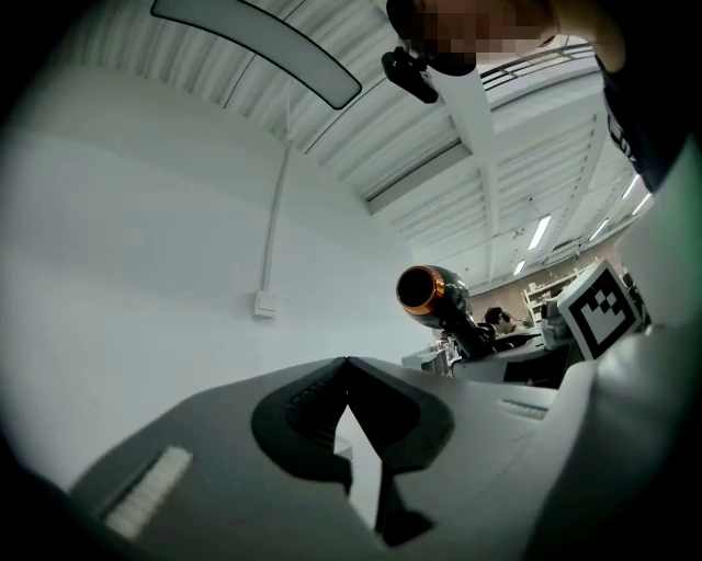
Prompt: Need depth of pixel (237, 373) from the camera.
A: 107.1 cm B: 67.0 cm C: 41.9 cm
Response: C

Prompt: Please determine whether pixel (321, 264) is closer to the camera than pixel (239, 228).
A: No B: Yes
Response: A

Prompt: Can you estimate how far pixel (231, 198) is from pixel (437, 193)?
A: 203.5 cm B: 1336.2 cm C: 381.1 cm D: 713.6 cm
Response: A

